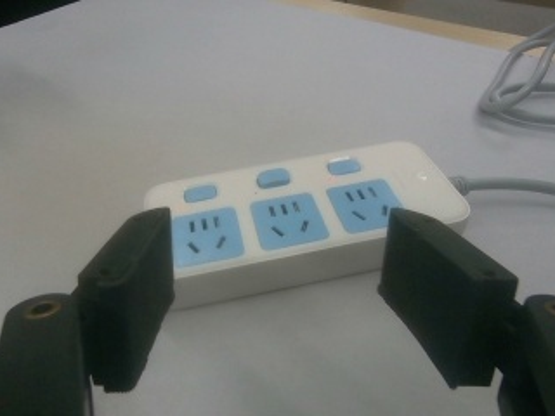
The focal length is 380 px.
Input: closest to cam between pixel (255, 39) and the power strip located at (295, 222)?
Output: power strip located at (295, 222)
